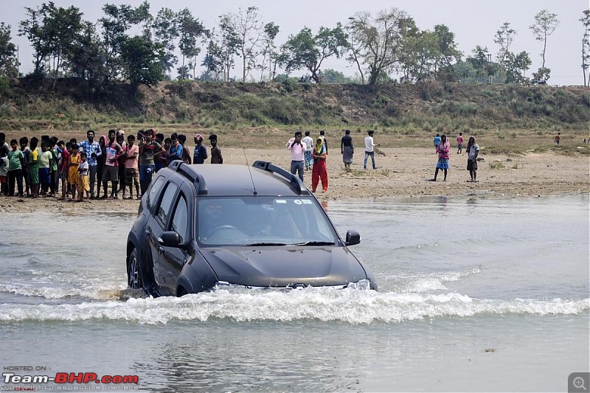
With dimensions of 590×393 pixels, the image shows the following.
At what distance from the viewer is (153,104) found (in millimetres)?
78875

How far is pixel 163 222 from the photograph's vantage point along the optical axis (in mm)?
8891

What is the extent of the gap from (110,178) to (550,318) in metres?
13.1

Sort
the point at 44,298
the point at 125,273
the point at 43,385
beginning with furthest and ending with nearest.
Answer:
the point at 125,273, the point at 44,298, the point at 43,385

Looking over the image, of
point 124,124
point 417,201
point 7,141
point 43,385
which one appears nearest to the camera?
point 43,385

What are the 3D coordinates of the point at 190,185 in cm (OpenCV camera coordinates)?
(-110, -12, 866)

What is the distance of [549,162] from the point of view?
36.9 m

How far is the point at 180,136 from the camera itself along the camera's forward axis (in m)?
17.7

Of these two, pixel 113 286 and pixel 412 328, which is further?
pixel 113 286

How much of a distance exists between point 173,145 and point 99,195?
3.53 m

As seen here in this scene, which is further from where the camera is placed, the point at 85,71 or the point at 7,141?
the point at 85,71

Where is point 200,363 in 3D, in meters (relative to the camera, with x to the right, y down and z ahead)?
(-0.78, 1.37, 6.75)

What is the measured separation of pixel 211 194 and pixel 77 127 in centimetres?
5686

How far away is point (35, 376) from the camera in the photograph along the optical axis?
632 centimetres

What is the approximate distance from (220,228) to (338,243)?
4.00ft

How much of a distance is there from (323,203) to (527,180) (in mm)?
10638

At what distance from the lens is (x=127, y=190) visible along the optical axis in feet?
73.6

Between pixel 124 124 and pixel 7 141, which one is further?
pixel 124 124

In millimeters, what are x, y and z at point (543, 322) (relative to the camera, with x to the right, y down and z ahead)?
(2587, 1315, 8539)

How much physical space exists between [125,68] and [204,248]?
240 ft

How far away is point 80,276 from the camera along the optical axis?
11.4m

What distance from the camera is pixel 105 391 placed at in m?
5.99

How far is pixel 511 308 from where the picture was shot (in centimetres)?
899
